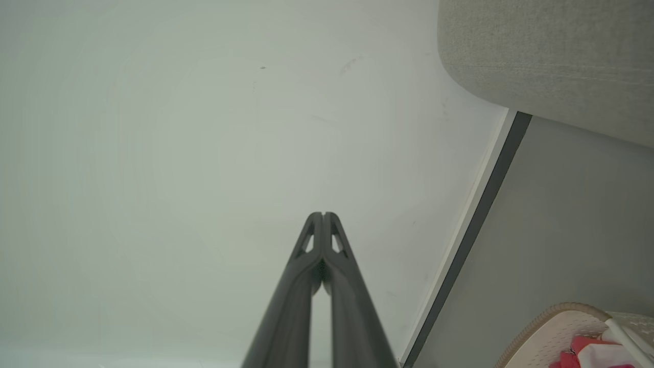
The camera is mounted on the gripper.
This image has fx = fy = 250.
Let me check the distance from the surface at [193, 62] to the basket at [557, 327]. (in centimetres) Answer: About 75.1 centimetres.
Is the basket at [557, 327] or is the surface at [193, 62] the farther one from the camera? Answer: The surface at [193, 62], I'd say.
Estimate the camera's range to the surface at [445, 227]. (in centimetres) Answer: Its depth is about 68.1 centimetres.
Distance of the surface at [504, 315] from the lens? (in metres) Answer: About 0.593 metres from the camera.
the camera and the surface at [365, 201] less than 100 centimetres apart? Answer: Yes.
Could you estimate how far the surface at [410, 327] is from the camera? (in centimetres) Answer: That's 89.2 centimetres.
